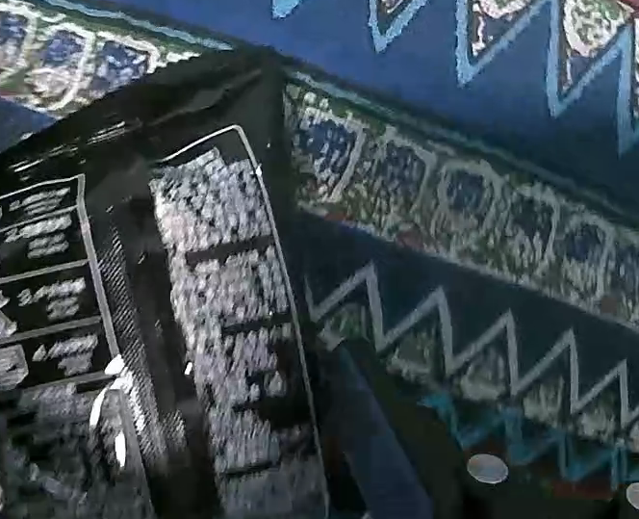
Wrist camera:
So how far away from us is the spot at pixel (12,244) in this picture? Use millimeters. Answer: 101 millimeters
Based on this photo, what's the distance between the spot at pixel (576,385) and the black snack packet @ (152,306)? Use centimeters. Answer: 10.7 centimeters
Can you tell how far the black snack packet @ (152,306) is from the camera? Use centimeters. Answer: 10.6 centimeters
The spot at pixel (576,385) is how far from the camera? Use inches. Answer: 5.6 inches
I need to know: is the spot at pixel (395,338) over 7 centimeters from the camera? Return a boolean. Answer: true
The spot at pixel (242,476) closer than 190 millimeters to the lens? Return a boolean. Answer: true
